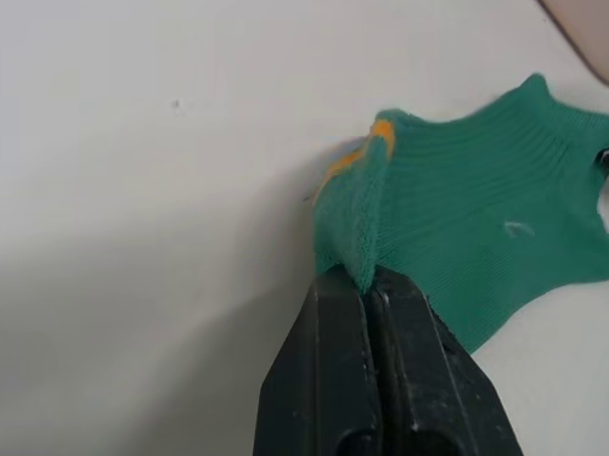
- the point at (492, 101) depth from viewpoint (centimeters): 21.3
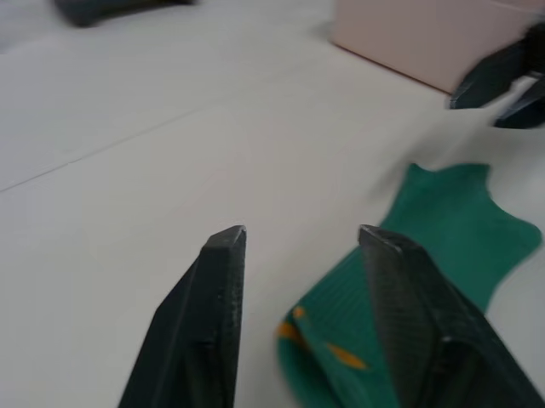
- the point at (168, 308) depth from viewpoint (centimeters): 6.6
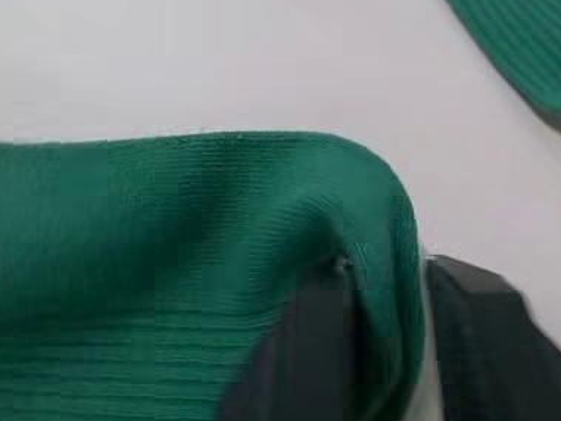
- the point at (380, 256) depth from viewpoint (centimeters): 8.5
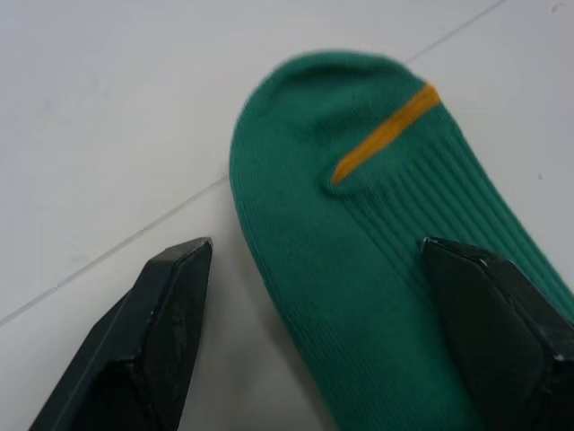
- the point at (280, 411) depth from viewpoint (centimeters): 9.1
